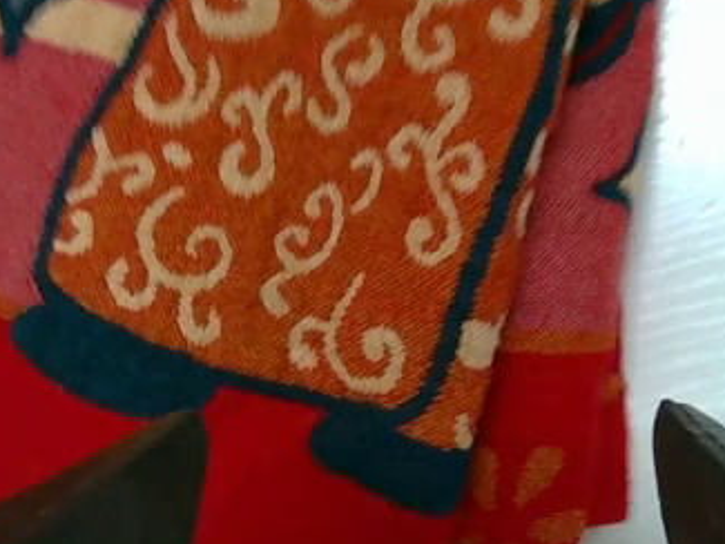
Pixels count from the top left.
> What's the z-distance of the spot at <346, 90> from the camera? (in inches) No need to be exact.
8 in
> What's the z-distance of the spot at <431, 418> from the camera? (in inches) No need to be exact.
8 in
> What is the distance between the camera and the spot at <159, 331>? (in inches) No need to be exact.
9 in
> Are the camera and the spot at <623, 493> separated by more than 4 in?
yes
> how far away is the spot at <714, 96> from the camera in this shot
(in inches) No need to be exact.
8 in
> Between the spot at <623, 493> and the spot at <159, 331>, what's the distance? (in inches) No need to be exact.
5 in
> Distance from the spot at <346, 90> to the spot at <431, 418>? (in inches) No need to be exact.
3 in
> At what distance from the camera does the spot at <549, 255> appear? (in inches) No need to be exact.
8 in
